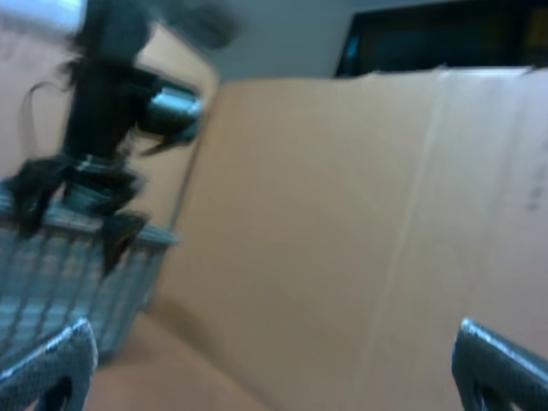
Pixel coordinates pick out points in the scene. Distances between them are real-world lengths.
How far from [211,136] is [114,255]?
741mm

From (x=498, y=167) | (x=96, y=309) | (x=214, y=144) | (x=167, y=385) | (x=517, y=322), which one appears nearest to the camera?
(x=517, y=322)

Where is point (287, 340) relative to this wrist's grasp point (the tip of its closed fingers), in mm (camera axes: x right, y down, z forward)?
(29, 254, 694)

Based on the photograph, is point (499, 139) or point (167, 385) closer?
point (499, 139)

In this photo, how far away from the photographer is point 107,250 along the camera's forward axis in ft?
1.26

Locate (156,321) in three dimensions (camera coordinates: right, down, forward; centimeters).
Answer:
(-33.5, 33.2, 105.8)

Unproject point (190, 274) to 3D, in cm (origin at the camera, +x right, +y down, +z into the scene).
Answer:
(-23.0, 19.0, 101.7)

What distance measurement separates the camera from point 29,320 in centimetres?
59.2

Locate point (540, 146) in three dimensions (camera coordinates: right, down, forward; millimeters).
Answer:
(423, -93, 583)

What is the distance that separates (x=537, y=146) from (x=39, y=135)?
99.4 centimetres

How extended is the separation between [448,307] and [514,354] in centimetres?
61.3

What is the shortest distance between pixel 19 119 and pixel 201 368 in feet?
2.30

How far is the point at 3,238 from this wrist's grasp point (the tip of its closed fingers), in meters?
0.60

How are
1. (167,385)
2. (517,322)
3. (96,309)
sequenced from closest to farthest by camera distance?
(517,322) < (96,309) < (167,385)

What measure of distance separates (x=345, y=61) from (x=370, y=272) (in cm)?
223.8

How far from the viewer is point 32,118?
82.8 centimetres

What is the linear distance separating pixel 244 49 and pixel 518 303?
268.9 cm

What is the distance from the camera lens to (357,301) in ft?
2.35

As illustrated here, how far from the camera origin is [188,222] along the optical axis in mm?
1067

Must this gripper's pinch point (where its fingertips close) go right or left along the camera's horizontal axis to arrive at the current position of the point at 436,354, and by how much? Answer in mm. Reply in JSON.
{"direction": "right", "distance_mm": 271}

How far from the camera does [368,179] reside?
0.75 metres

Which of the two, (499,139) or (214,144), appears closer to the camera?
(499,139)

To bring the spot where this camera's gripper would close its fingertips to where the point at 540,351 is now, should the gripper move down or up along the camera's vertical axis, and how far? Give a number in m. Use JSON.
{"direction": "down", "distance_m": 0.176}

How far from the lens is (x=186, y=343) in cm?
96.8

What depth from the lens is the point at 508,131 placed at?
615mm

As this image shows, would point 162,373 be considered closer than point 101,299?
No

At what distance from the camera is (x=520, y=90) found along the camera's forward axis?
2.022 feet
